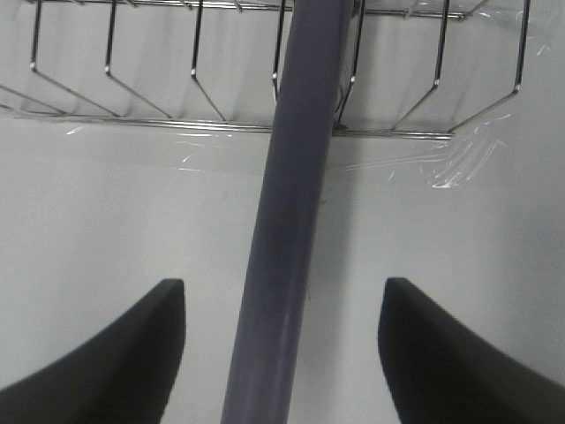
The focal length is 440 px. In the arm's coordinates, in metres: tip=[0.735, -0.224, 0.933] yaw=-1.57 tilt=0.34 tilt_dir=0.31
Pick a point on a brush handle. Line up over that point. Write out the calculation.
Brush handle: at (287, 222)
Where the gripper would land: (298, 257)
Offset right in the picture ≈ -0.006 m
Offset up in the picture ≈ 0.017 m
Picture right, in the arm's axes = (cos(yaw), sin(yaw)) = (cos(-1.57), sin(-1.57)) = (0.001, -1.000)
Picture up, in the arm's axes = (-sin(yaw), cos(yaw)) = (1.000, 0.001)
Move = offset right × picture right + offset up × picture up = -0.006 × (0.001, -1.000) + 0.017 × (1.000, 0.001) = (0.017, 0.006) m
Goal = tip + move = (0.735, -0.224) + (0.017, 0.006) = (0.752, -0.218) m
Distance to move = √(0.017² + 0.006²) = 0.018 m
Already lined up (within 0.02 m)? 0.018 < 0.02, so yes
